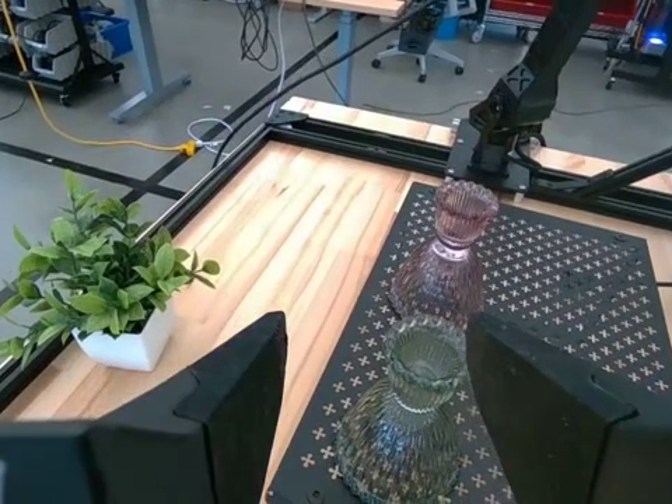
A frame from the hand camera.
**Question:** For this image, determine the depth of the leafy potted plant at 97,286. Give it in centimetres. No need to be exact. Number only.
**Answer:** 34

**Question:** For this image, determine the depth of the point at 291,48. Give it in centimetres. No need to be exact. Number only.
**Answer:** 358

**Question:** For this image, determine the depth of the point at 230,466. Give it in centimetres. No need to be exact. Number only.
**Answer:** 7

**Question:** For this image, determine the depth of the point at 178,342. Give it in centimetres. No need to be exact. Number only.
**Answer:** 46

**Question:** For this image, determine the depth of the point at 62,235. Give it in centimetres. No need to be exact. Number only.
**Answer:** 34

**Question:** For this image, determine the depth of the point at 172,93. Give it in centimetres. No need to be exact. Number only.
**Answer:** 312

